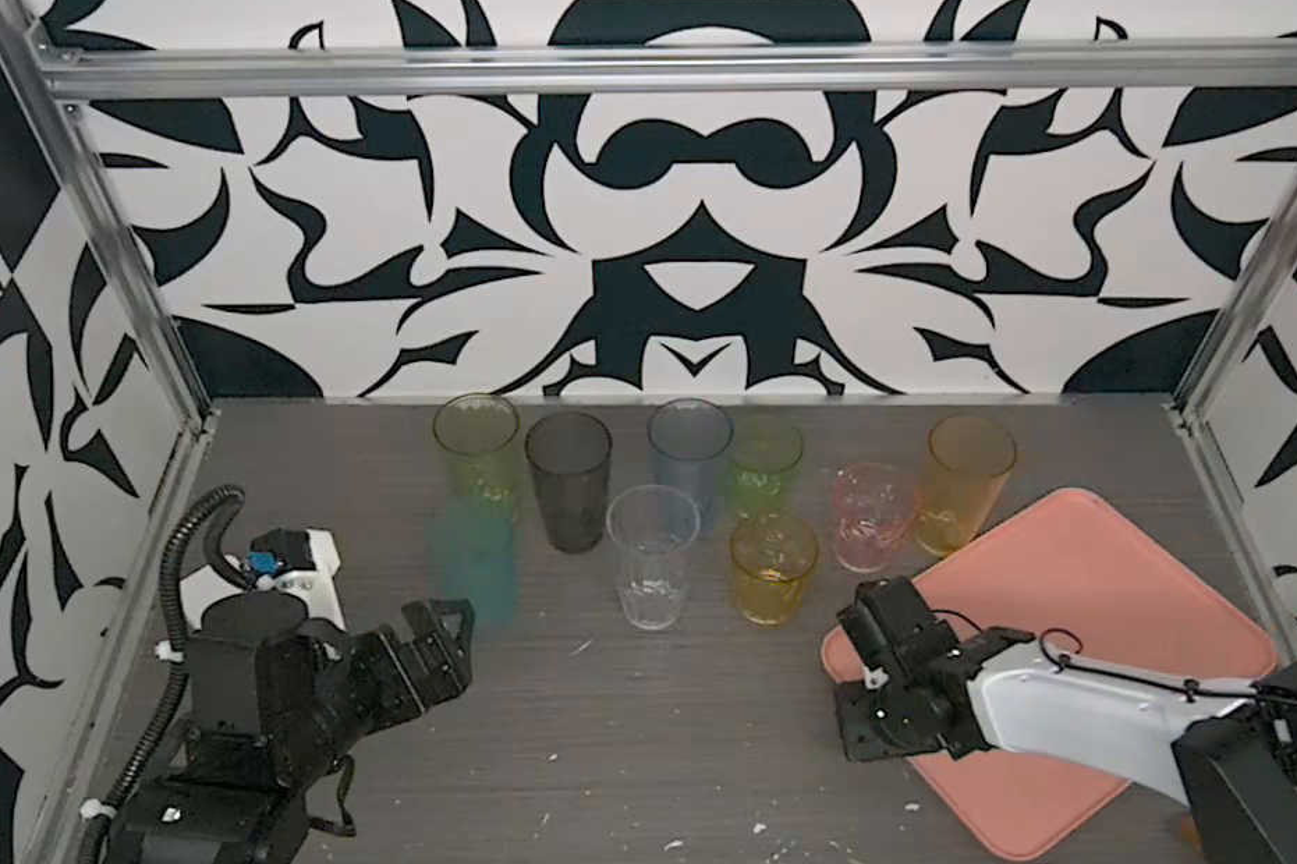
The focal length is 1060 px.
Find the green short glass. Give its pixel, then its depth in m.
(764, 452), 1.074 m
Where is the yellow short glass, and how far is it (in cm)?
(771, 555), 104.6 cm
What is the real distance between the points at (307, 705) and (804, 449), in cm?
61.9
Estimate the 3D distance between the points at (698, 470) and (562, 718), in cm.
27.8
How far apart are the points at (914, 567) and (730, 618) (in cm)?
20.3
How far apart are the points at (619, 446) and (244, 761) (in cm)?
52.4
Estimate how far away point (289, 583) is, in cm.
67.5
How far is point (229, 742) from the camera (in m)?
0.567
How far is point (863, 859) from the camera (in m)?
0.891
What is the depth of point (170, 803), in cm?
54.0
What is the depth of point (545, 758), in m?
0.958
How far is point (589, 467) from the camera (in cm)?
100.5
